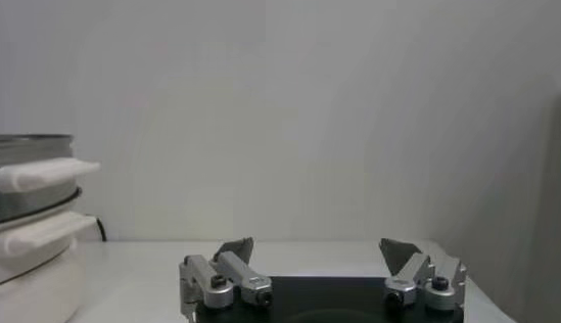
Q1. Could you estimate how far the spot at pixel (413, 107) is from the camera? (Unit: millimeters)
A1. ~583 mm.

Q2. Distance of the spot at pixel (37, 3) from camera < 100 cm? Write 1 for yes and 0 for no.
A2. 1

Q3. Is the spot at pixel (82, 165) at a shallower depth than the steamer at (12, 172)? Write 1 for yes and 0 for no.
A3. 0

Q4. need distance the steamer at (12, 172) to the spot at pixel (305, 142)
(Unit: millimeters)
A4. ~417 mm.

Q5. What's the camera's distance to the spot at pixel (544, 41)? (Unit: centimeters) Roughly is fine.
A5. ~54 cm.

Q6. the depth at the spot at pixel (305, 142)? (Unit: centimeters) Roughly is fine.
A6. ~62 cm.

